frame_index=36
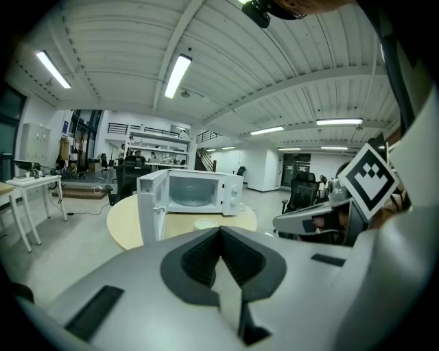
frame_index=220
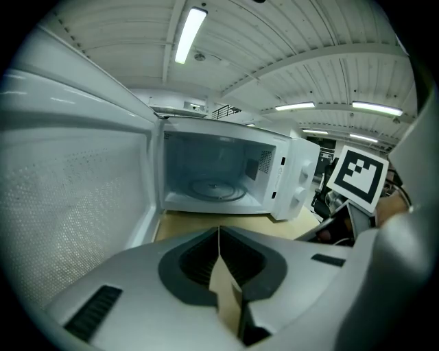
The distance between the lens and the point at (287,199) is 0.27 metres.
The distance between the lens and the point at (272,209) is 0.30 metres.
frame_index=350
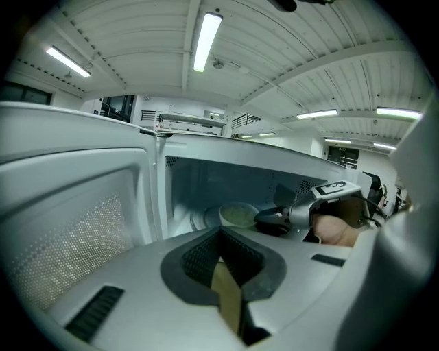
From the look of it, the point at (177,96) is 2.66 metres from the camera.
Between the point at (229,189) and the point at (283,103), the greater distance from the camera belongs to the point at (283,103).
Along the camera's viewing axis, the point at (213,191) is 0.41 metres out.
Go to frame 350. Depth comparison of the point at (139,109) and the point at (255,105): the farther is the point at (139,109).
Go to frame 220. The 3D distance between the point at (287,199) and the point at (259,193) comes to 0.09 metres.
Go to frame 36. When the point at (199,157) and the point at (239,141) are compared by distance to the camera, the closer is the point at (239,141).
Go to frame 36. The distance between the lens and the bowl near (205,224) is 0.43 metres.
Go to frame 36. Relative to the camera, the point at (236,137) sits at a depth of 4.83 metres.
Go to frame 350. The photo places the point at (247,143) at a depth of 0.13 metres.
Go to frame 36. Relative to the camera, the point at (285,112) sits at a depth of 2.55 metres.
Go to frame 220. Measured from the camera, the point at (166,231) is 0.22 metres away.
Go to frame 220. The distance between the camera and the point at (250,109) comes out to 3.65 metres.
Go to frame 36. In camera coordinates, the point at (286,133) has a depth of 3.91 metres.
